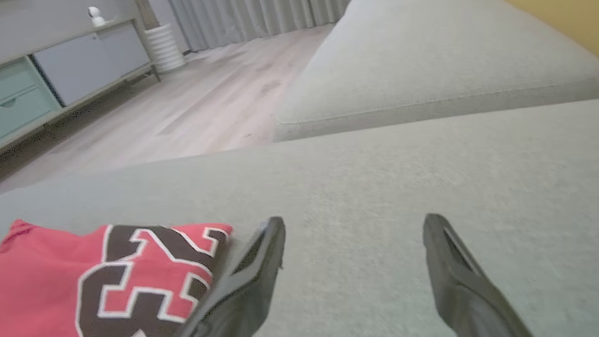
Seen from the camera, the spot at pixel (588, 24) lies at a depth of 0.547 m.
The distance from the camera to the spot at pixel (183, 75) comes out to 3.068 m.
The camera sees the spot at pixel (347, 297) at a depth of 0.181 m.
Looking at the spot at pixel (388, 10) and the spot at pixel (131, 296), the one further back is the spot at pixel (388, 10).
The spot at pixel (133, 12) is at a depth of 3.275 m.
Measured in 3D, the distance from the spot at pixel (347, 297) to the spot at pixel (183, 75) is 3.157 m.
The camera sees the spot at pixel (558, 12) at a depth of 0.665 m.
